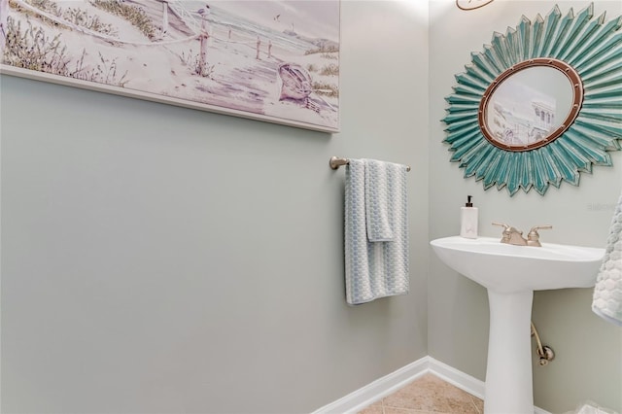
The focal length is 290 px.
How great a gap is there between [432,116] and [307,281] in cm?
114

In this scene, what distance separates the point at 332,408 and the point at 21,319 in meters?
1.15

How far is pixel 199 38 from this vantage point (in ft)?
3.00

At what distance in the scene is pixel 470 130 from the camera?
56.3 inches

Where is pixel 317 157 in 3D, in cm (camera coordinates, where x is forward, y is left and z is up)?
(121, -3, 21)

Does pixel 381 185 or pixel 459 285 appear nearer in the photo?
pixel 381 185

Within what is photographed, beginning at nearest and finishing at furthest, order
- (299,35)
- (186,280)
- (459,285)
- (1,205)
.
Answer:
(1,205), (186,280), (299,35), (459,285)

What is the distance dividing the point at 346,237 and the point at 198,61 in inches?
33.2

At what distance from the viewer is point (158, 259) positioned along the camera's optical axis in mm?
889

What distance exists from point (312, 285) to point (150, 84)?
0.91m

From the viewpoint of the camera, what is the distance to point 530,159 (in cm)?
124

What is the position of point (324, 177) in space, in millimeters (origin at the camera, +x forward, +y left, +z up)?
(1233, -57, 128)

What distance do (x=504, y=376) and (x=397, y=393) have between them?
21.8 inches

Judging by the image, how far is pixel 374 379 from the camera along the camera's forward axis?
1.40 meters

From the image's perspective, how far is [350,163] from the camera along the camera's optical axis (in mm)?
1200

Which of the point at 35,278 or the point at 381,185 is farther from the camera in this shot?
the point at 381,185

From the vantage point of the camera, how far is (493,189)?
4.46 feet

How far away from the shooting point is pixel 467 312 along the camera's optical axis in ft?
4.80

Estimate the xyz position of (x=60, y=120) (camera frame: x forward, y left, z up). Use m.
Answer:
(0.76, 0.66, 0.23)

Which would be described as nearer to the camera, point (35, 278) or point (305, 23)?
point (35, 278)

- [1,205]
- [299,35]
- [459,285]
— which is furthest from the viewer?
[459,285]

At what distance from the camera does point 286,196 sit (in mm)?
1134

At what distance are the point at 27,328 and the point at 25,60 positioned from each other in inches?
26.4
